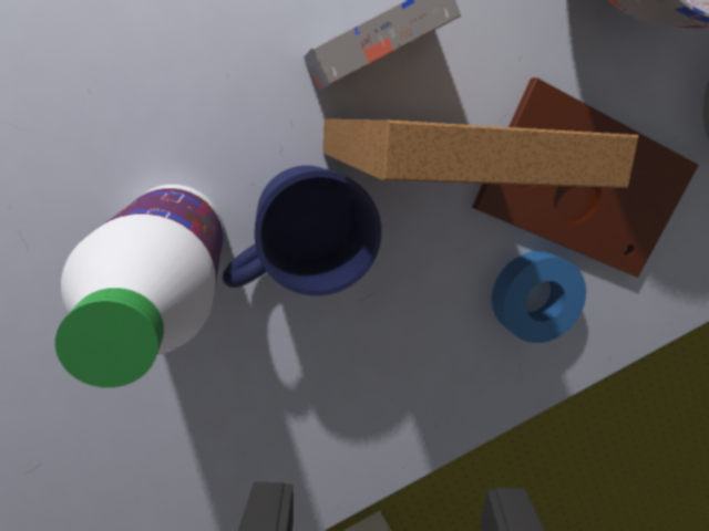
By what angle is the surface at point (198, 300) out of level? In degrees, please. 64
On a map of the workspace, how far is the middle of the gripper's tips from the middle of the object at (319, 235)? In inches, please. 0.7
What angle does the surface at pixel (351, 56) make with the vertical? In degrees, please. 90
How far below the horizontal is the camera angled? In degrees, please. 70
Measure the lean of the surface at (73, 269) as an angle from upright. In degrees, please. 26
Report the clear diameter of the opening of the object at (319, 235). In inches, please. 2.5
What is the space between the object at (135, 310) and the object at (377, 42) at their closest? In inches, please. 3.8
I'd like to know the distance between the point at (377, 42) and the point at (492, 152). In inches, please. 4.8
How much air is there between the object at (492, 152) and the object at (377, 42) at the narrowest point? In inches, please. 0.7
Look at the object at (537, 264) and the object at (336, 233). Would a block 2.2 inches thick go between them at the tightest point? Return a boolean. True
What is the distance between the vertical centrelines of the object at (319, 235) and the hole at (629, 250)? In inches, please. 9.8
